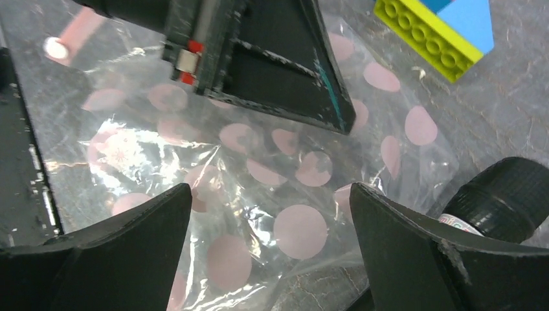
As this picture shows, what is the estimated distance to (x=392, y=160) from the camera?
0.725 feet

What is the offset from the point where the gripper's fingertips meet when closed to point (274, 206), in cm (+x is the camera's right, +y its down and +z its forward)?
(0.2, 2.3, 7.2)

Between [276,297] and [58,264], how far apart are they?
0.176m

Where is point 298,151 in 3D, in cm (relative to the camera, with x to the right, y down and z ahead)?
(2.1, -0.4, 23.0)

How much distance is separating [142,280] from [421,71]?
0.818ft

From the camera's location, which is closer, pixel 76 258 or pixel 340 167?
pixel 76 258

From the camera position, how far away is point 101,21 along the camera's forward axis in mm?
281

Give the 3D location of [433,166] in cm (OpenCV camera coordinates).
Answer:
(12.5, 0.8, 21.7)

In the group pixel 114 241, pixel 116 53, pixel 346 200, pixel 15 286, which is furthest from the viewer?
pixel 116 53

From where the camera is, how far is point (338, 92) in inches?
5.45

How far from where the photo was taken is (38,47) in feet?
0.925

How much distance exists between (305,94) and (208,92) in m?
0.048

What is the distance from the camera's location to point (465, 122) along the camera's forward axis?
22.2 centimetres

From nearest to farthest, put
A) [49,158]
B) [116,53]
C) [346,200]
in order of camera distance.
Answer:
[346,200] → [49,158] → [116,53]

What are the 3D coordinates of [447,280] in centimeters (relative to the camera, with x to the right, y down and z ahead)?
(4.2, 3.0, 6.6)

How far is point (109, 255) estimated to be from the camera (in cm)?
7.4

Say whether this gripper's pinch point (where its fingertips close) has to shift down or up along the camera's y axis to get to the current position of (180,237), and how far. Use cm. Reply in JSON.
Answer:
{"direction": "down", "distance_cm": 2.1}

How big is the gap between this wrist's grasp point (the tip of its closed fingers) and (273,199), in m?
0.075

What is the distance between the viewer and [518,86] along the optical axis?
225mm

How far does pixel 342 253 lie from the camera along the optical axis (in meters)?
0.208

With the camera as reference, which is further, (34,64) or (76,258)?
(34,64)

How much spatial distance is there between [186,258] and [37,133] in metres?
0.186

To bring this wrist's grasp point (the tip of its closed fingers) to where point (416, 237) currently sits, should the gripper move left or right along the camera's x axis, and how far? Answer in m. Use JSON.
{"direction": "right", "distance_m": 0.043}

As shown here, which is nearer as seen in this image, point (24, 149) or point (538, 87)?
point (538, 87)

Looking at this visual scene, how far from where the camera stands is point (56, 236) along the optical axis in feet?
0.761

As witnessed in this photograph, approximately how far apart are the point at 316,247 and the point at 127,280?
6.00 inches

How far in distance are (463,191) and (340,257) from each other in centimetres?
9.4
